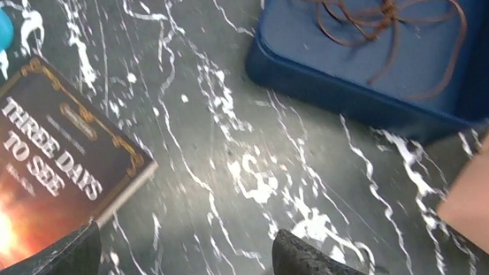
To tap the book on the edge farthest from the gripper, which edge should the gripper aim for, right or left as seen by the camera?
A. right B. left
B
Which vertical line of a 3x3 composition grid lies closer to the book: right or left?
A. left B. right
A
